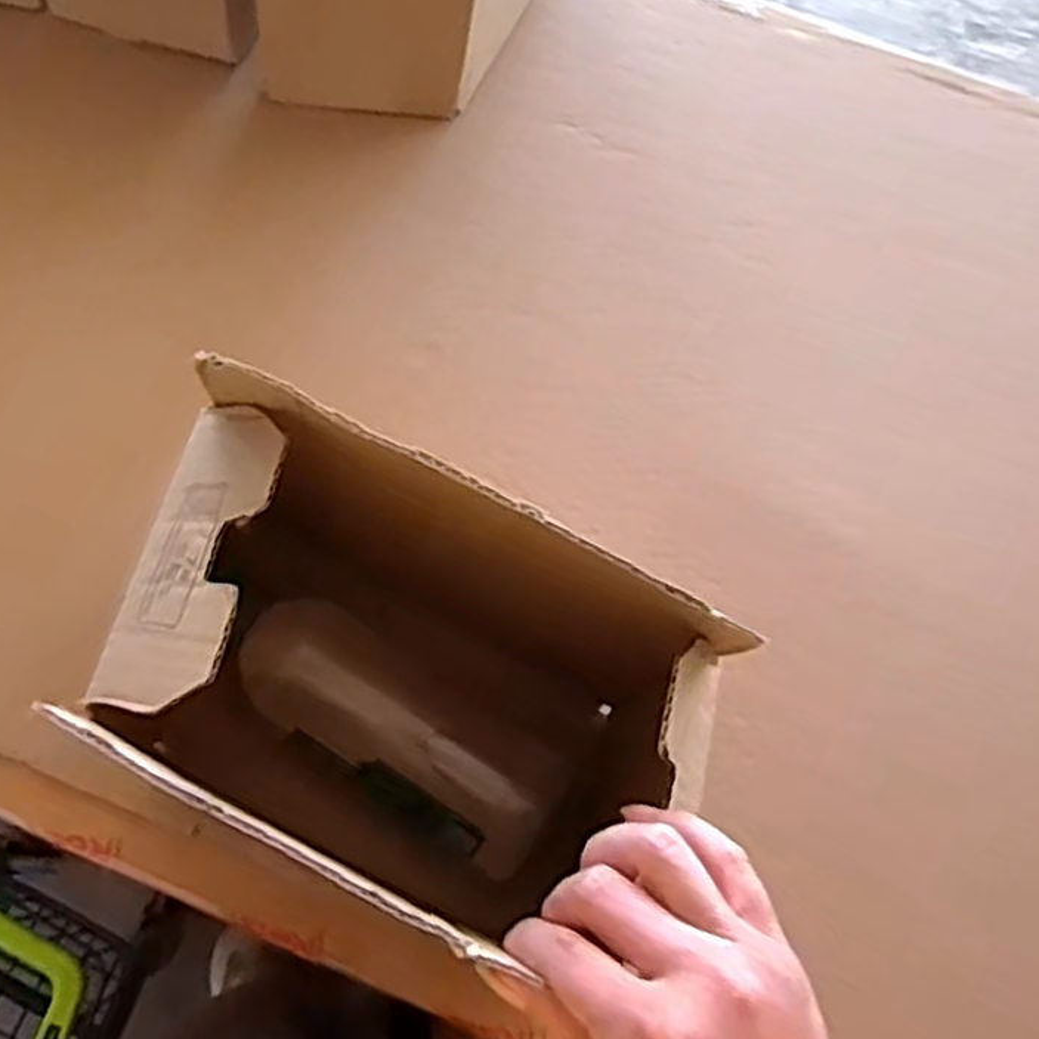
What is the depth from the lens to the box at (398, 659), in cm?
42.3
